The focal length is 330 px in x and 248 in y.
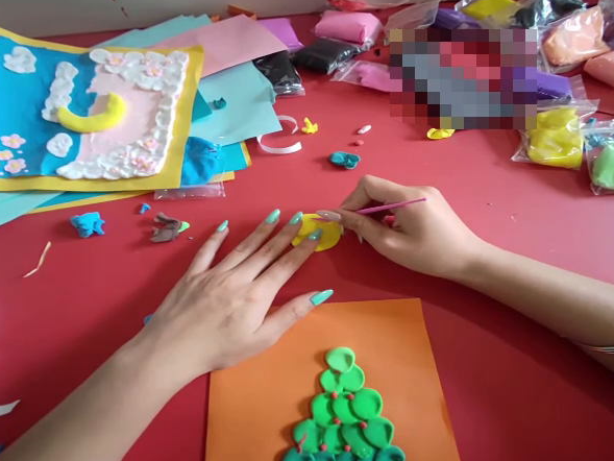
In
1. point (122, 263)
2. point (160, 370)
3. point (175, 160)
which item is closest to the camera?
point (160, 370)

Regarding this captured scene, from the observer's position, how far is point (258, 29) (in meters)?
0.372

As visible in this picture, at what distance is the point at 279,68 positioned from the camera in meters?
0.345

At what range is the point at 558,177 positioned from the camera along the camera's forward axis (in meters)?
0.282

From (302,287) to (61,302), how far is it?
0.611 feet

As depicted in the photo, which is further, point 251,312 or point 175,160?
point 175,160

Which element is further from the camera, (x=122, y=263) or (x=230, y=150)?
(x=230, y=150)

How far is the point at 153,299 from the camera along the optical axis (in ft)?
0.810

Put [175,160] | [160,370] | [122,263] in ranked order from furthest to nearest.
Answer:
[175,160], [122,263], [160,370]

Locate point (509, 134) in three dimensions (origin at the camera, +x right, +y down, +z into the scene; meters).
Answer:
(0.187, -0.117, 0.302)

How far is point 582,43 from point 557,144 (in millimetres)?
163

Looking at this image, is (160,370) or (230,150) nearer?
(160,370)

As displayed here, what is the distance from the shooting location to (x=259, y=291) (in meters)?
0.223

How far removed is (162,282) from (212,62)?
0.994ft

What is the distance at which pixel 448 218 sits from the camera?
7.98 inches

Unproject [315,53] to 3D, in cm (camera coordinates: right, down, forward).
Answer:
(0.9, -25.1, 35.3)

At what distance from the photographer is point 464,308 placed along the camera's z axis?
23.3cm

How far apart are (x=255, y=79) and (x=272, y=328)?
0.316 m

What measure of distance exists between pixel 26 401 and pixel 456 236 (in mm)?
313

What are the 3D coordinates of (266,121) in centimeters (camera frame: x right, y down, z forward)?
(-3.9, -13.7, 31.5)

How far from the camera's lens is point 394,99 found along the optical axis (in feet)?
1.117

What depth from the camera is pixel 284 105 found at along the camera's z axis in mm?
344

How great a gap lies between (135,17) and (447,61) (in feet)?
1.213
